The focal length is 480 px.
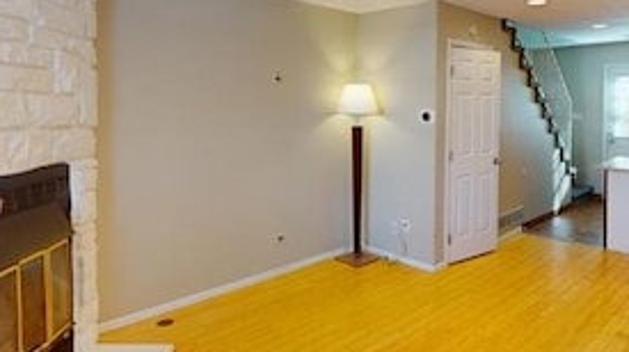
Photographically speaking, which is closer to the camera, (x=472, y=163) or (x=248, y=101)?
(x=248, y=101)

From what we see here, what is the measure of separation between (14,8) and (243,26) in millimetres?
1834

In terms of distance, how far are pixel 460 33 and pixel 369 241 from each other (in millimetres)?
2177

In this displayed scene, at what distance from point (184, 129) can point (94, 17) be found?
3.26 ft

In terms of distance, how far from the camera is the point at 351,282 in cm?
405

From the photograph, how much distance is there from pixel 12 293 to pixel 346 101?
2966 millimetres

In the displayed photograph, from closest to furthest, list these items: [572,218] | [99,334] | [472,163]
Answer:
[99,334] < [472,163] < [572,218]

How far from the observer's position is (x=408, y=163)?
172 inches

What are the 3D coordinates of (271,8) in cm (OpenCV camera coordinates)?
(-34, -141, 385)

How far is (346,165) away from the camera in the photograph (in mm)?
4676

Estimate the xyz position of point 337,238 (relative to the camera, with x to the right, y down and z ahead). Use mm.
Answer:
(251, 547, 4694)

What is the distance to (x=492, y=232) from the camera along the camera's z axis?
4.80m

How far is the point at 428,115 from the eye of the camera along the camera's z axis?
4.15 meters

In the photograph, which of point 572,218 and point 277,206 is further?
point 572,218

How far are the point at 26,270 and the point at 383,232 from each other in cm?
308

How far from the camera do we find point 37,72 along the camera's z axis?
227cm

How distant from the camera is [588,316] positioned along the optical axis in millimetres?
3324

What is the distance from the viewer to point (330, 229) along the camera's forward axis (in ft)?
15.2

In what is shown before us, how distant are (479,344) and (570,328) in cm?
68

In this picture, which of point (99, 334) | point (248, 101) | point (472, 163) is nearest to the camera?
point (99, 334)

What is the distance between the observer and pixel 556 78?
6199 mm

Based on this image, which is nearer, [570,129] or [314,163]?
[314,163]

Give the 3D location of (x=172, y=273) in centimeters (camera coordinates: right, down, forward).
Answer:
(-96, 63, 355)
